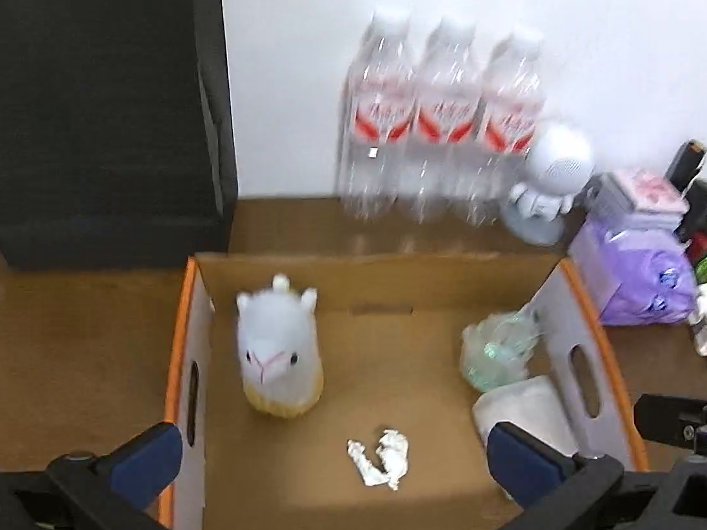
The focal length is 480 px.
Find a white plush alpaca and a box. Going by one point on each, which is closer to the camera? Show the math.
White plush alpaca: pixel (282, 372), depth ≈ 28.3 cm
Box: pixel (264, 485), depth ≈ 32.9 cm
Comparison: 28.3 < 32.9
Closer to the camera: white plush alpaca
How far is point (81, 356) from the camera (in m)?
0.39
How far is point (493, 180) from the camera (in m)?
0.47
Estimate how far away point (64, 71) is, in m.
0.29
